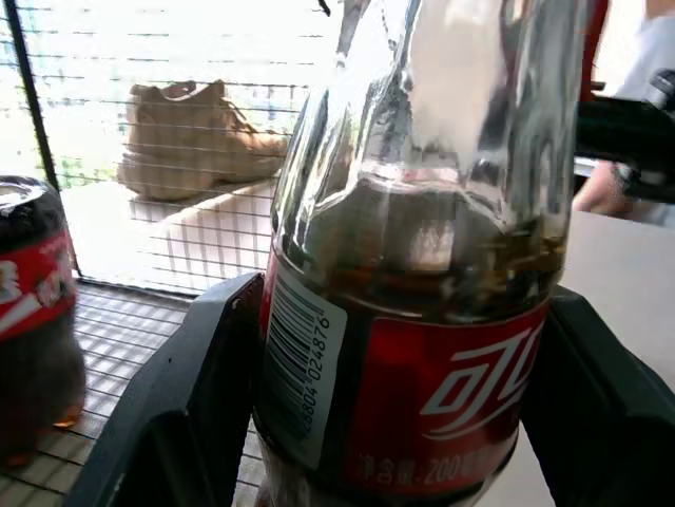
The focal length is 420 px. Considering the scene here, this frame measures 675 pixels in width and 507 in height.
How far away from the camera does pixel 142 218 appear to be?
0.44 meters

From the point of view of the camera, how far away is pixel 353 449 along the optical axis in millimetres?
62

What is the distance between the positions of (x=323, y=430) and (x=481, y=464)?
2.6cm

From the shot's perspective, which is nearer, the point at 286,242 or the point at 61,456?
the point at 286,242

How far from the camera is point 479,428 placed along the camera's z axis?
6.3 centimetres

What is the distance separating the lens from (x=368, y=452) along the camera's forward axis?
0.202 ft

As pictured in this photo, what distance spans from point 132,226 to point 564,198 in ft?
1.41

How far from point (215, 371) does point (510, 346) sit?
45mm

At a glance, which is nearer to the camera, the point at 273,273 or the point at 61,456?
the point at 273,273

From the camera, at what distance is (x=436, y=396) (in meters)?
0.06

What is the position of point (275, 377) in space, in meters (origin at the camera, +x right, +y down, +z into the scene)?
(-0.010, 0.021, 0.068)

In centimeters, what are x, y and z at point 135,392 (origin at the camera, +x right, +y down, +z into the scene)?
(-2.9, 2.1, 6.0)

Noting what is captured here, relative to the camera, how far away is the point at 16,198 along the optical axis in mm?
140

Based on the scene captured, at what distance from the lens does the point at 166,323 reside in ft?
0.89

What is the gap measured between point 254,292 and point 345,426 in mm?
32

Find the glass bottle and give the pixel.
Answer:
[422, 350]

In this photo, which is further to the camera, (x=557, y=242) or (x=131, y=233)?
(x=131, y=233)

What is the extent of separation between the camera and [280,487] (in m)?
0.07
